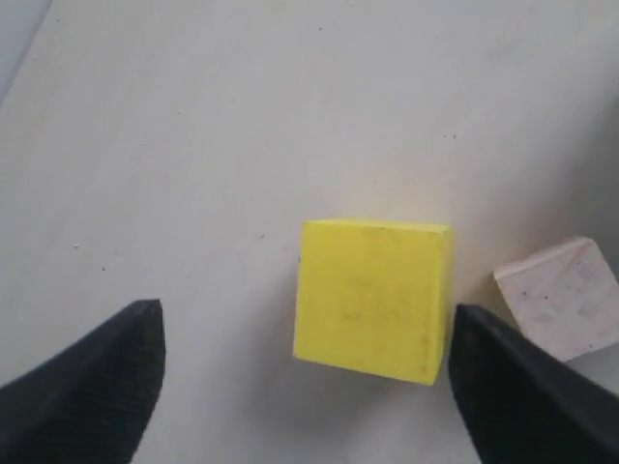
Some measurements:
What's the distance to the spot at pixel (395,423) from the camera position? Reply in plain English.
Roughly 0.250 metres.
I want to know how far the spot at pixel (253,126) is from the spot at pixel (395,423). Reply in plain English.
About 0.180 metres apart.
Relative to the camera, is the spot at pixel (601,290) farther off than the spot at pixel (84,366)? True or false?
true
